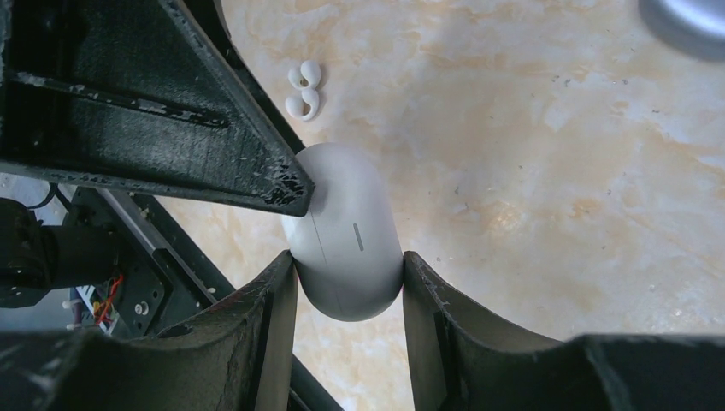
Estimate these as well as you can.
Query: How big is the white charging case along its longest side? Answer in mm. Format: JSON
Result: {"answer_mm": 65}
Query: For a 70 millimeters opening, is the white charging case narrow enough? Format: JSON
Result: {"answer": true}
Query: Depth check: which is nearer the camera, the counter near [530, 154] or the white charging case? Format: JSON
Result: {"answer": "white charging case"}
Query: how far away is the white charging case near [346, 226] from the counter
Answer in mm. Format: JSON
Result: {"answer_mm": 148}
